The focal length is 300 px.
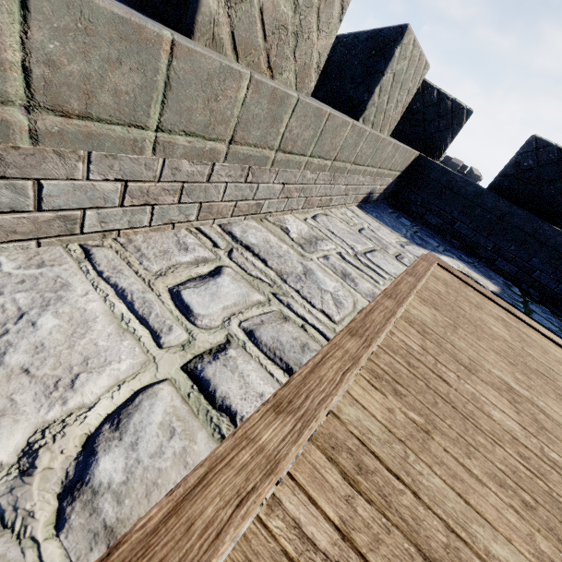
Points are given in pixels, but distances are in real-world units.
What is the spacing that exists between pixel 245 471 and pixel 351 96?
3983 mm

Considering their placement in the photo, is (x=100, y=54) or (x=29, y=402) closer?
(x=29, y=402)

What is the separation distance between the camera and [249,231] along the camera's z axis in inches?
97.5

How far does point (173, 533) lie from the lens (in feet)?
2.60

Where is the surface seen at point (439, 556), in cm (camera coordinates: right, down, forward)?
(59, 102, 109)

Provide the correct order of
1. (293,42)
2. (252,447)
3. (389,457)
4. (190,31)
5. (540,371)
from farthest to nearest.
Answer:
(540,371)
(293,42)
(190,31)
(389,457)
(252,447)

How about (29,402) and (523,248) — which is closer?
(29,402)

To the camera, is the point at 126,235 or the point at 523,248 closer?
the point at 126,235

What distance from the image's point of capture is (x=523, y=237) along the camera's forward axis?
505 cm

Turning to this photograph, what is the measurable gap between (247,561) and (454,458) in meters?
1.17

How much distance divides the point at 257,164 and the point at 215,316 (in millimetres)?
1264

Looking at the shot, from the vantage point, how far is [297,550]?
92cm

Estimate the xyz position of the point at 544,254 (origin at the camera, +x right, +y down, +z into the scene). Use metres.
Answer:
(4.34, -0.44, 4.95)

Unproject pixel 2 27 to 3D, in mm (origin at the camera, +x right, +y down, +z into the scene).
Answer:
(-849, -772, 898)

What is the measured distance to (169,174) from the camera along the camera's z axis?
5.58 ft

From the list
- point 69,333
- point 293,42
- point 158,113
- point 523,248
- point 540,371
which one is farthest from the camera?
point 523,248

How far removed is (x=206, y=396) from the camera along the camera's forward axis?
1180 millimetres

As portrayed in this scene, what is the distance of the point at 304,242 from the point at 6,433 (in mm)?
2330

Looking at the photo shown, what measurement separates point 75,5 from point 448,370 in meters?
2.69

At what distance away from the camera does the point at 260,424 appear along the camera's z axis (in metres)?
1.15

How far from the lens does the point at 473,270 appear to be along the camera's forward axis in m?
4.70

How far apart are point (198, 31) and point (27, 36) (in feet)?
3.06

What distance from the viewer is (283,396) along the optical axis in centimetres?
130
